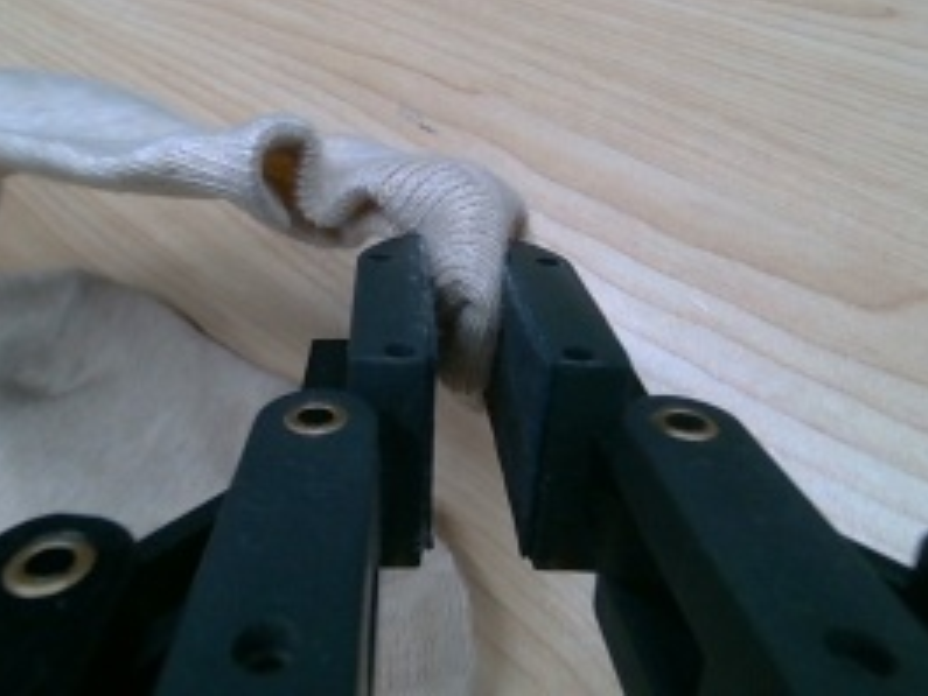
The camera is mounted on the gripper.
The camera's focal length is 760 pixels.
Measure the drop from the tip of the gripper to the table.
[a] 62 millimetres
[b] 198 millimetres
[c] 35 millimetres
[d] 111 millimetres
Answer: a
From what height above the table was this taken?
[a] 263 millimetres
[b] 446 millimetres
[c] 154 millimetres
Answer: c
